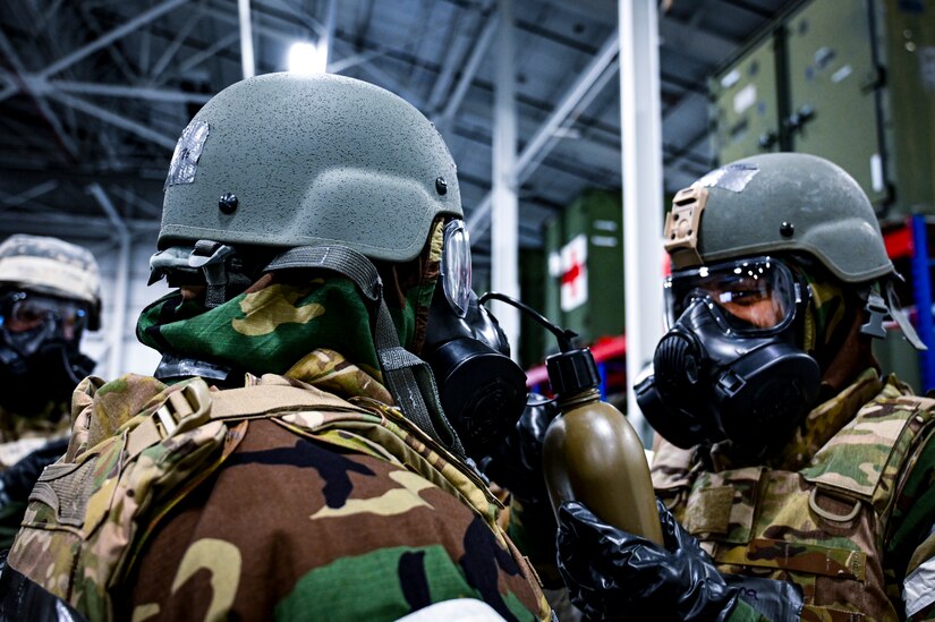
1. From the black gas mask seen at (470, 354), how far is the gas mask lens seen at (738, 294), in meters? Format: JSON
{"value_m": 0.461}
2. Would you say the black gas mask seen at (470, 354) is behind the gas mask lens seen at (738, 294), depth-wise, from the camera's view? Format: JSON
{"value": false}
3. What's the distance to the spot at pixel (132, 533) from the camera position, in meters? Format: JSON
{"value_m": 0.729}
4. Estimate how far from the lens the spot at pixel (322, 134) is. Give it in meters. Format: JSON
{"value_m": 0.937}
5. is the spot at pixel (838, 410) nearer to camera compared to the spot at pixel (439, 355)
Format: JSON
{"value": false}
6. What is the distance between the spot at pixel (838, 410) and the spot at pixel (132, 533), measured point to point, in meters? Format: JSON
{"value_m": 0.837}
